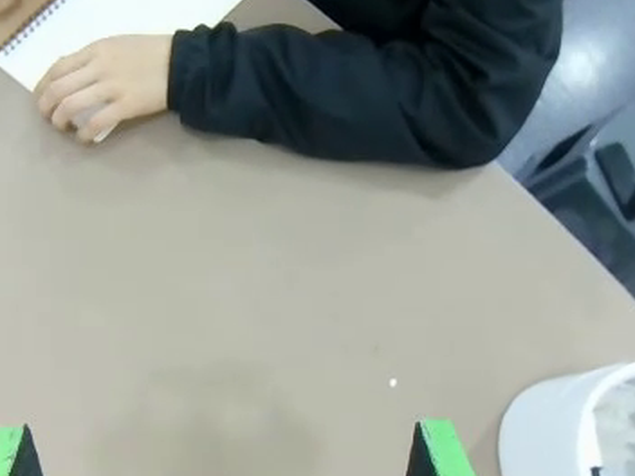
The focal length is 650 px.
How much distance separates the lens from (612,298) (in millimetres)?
574

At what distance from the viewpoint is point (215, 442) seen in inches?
19.19

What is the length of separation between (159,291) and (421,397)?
22.9 cm

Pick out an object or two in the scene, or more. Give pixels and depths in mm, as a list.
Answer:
- table (157, 307): 510 mm
- lidded white bin (623, 466): 491 mm

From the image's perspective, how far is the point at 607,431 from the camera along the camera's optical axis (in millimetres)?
494

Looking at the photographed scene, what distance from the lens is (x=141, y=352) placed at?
0.499m

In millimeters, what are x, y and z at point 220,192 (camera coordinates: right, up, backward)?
(-80, 39, -545)

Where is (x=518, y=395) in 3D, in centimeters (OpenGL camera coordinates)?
(17.3, -13.3, -53.3)

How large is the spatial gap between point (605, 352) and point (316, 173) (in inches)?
12.13

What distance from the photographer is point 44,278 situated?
0.503 m

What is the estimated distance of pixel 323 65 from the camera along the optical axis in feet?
1.703

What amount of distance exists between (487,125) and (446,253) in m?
0.115

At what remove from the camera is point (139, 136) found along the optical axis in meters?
0.549

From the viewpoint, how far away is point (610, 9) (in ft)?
6.076

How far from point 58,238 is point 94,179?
5.9 centimetres

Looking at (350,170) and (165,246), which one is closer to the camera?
(165,246)

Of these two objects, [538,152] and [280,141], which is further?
[538,152]

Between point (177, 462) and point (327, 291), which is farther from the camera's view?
point (327, 291)
